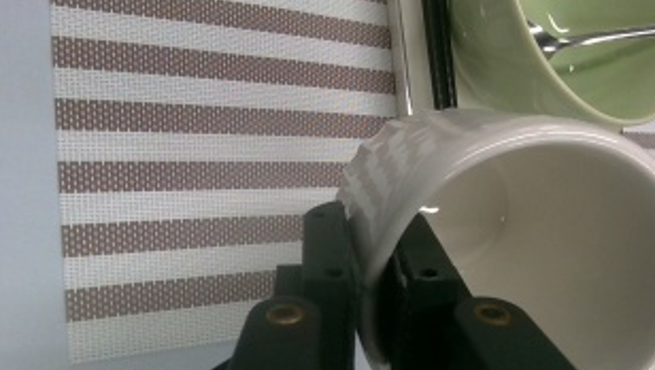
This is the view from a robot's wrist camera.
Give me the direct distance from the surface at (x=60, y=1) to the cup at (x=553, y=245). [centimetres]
19 centimetres.
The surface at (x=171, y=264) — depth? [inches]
7 inches.
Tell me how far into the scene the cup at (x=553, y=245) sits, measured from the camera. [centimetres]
16 centimetres.
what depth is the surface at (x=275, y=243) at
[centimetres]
19 centimetres.
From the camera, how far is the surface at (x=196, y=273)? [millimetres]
177 millimetres.
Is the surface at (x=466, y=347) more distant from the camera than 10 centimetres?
No.
